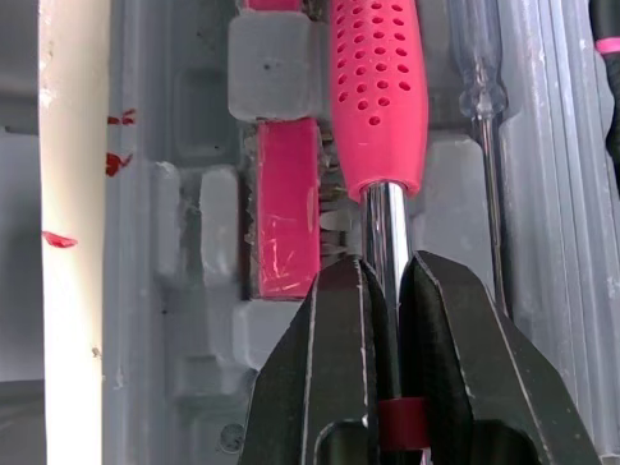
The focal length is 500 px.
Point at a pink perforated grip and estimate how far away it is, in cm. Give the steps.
Location: (379, 68)
Endpoints: (331, 67), (423, 66)
Span in the image = sqrt((423 - 331)^2 + (67 - 66)^2) = 92 px
Real span: about 2.1 cm
Depth = focal length * real span / span in the image = 500 * 2.1 / 92 = 11.4 cm
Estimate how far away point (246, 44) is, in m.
0.133
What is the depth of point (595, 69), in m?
0.134
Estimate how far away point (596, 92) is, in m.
0.133
